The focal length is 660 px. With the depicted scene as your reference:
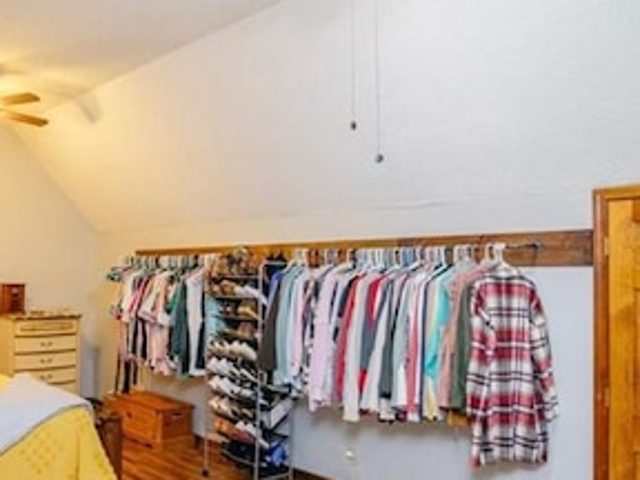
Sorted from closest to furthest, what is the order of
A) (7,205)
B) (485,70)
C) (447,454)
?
1. (485,70)
2. (447,454)
3. (7,205)

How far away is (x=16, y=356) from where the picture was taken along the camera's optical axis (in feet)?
18.4

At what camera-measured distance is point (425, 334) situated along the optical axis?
3.83 metres

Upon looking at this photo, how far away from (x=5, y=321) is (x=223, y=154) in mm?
2768

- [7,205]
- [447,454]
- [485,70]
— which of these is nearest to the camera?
[485,70]

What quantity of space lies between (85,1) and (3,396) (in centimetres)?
214

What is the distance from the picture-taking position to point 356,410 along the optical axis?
3.96 meters

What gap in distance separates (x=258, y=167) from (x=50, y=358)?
112 inches

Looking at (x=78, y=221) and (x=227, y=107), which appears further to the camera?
(x=78, y=221)

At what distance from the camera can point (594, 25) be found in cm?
307

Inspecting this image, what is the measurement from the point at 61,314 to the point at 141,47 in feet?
9.70

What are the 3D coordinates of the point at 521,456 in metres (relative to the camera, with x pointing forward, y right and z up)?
(3.61, 0.96, -1.09)

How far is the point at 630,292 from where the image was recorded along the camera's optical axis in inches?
141

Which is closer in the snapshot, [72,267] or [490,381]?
[490,381]

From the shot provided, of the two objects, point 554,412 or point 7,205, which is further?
point 7,205

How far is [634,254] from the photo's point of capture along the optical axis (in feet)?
11.7

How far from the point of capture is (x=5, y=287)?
19.4ft

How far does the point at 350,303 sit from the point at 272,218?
1.27 metres

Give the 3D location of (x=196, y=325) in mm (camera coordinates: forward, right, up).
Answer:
(5113, -982, -678)

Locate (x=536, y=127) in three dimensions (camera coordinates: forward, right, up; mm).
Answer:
(3540, 992, 534)

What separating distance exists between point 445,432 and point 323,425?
922 millimetres

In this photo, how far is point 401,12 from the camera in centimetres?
340

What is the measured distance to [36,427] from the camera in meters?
3.14
